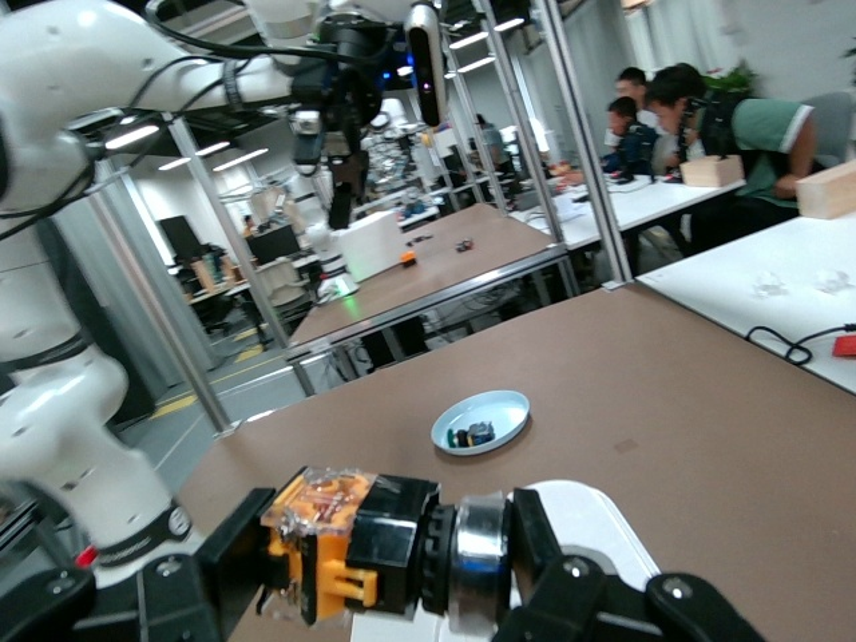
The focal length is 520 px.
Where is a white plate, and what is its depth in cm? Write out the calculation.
Location: (503, 408)
Endpoints: (432, 440), (528, 407)
Apparent size = sqrt((528 - 432)^2 + (440 - 407)^2) = 102 px
Physical size: about 18.2 cm
Depth = focal length * physical size / apparent size = 520 * 18.2 / 102 = 92.8 cm
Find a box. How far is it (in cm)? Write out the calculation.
Location: (824, 193)
Endpoints: (823, 172), (836, 215)
Apparent size = sqrt((836 - 823)^2 + (215 - 172)^2) = 45 px
Physical size: about 11.3 cm
Depth = focal length * physical size / apparent size = 520 * 11.3 / 45 = 130.6 cm
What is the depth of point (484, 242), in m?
2.58
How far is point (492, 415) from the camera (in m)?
0.95
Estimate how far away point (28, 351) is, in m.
0.63
